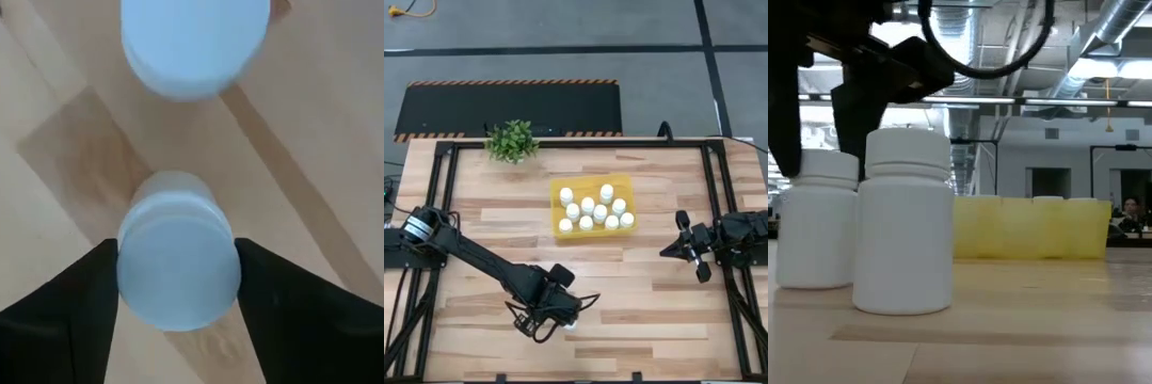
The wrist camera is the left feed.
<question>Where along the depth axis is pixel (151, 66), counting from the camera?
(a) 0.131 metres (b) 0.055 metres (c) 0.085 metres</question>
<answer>c</answer>
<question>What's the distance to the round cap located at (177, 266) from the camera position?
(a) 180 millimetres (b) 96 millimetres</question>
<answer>b</answer>
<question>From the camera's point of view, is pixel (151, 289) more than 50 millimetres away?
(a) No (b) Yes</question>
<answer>b</answer>
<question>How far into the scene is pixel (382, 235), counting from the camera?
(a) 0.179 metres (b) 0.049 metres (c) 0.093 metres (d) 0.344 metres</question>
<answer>a</answer>
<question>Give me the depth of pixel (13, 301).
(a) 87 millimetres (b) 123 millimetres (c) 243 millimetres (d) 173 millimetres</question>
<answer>d</answer>
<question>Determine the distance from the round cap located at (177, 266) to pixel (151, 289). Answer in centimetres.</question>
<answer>1.0 centimetres</answer>
